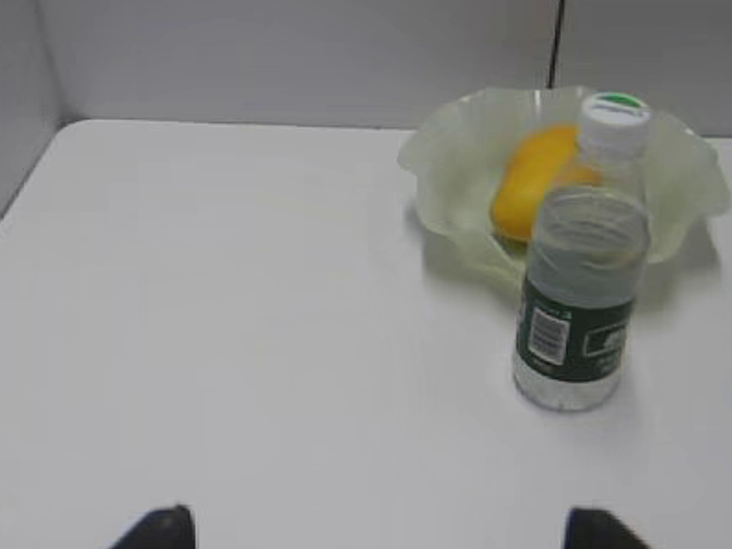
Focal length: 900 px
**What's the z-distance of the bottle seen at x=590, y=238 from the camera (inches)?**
Depth: 17.1 in.

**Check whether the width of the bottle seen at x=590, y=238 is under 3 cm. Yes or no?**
no

